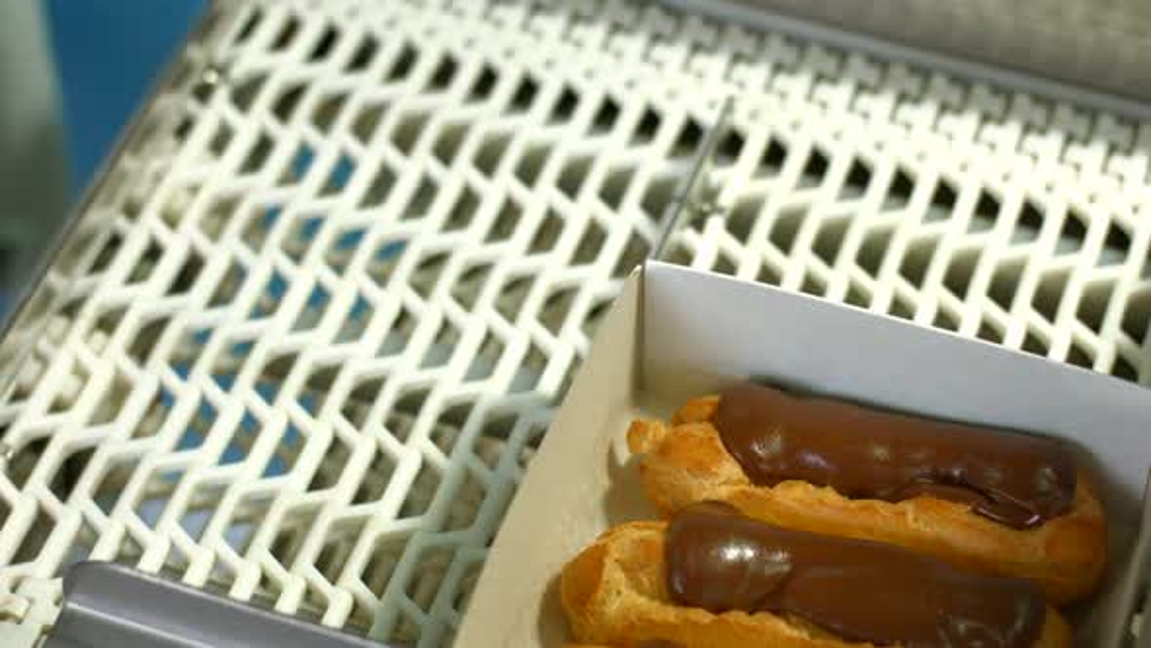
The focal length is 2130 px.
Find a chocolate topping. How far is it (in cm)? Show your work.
Location: (892, 455)
Edge pixels: (713, 420), (1071, 486)
Apparent size = sqrt((1071 - 713)^2 + (486 - 420)^2) = 364 px
Real size: about 9.9 cm
Distance from the camera = focal length * real size / apparent size = 2130 * 9.9 / 364 = 57.9 cm
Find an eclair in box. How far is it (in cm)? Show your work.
Location: (882, 481)
Edge pixels: (629, 430), (1105, 527)
Apparent size = sqrt((1105 - 629)^2 + (527 - 430)^2) = 486 px
Real size: about 13.1 cm
Distance from the camera = focal length * real size / apparent size = 2130 * 13.1 / 486 = 57.4 cm
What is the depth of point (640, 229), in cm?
67.2
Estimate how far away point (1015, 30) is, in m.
0.686
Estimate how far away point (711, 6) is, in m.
0.727
